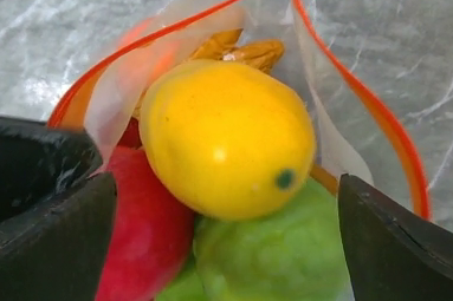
**Question:** If this photo were flipped upside down, would the red apple @ 154,226 appear below the green bumpy fruit @ 272,272?
**Answer:** Yes.

**Question:** Knock the red apple @ 154,226 into the green bumpy fruit @ 272,272: which way does the green bumpy fruit @ 272,272 go on camera, right or left?
**Answer:** Right.

**Question:** If the photo were rotated 180 degrees, which side of the green bumpy fruit @ 272,272 would the red apple @ 154,226 be on, right or left?
**Answer:** Right.

